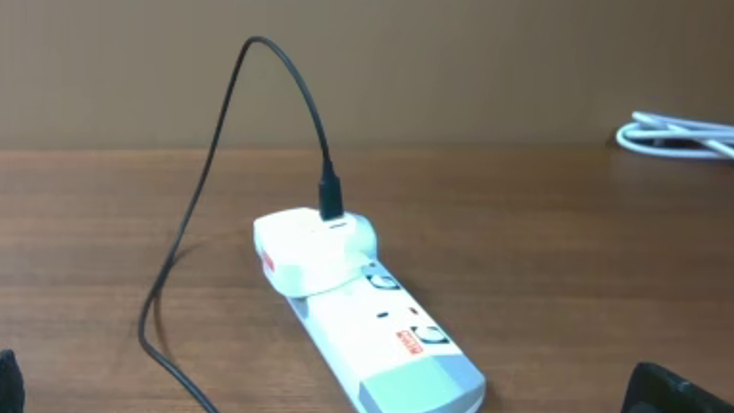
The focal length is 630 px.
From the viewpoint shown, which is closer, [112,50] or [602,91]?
[112,50]

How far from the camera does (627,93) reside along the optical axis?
25.65 inches

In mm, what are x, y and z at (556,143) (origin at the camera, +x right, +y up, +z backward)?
(199, 68, -673)

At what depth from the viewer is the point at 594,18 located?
609 millimetres

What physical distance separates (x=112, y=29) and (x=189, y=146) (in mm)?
139

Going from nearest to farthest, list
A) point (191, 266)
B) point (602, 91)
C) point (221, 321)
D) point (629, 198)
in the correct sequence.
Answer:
point (221, 321)
point (191, 266)
point (629, 198)
point (602, 91)

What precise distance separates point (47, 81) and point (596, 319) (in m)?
0.537

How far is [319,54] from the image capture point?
1.983ft

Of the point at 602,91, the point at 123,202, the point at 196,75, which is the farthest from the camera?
the point at 602,91

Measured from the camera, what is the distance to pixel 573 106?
654 mm

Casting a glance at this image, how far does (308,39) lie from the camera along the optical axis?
0.596 metres

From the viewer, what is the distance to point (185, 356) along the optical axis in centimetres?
36.9

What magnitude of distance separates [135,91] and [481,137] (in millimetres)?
360

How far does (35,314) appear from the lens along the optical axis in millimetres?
396

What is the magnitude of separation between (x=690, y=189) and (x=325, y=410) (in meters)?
0.419

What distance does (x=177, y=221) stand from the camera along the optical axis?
1.649 feet

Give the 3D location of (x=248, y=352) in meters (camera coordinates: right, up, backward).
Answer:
(-0.071, -0.087, -0.375)

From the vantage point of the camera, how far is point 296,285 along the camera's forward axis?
37.7cm

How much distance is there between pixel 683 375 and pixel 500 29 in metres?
0.358

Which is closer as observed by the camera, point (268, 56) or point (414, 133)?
point (268, 56)

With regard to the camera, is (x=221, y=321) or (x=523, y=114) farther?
(x=523, y=114)

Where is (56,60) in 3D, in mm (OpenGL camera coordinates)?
(-306, 144, -584)

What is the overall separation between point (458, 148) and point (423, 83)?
0.252 feet
